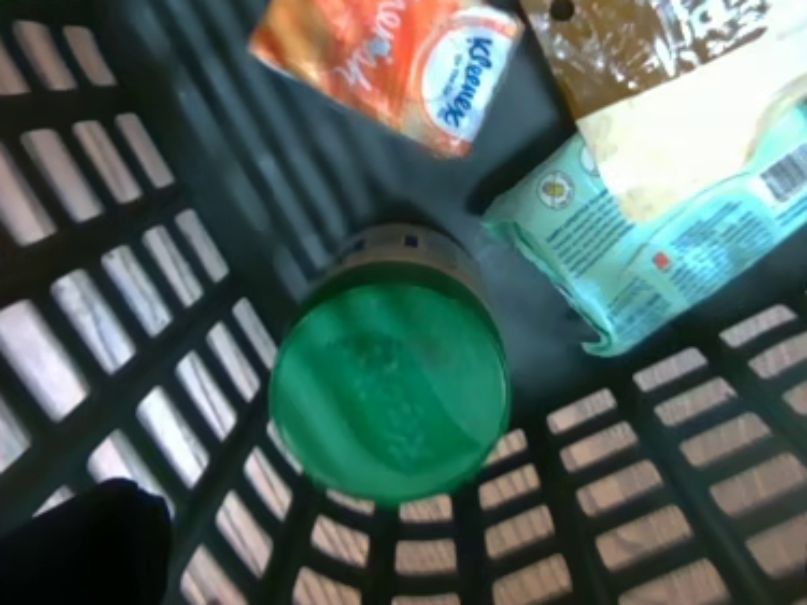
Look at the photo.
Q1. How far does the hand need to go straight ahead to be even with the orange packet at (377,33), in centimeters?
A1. 14.3

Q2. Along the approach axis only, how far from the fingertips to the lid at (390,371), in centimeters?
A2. 7.2

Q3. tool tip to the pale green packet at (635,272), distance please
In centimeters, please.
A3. 15.2

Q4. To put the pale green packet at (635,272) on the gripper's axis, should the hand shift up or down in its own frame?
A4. down

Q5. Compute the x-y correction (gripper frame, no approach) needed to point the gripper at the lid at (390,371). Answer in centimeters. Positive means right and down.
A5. [-2.2, 2.4]

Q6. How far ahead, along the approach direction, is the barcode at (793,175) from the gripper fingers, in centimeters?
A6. 15.5

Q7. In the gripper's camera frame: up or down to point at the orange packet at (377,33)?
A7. up

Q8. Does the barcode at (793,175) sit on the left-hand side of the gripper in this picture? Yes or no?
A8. No.

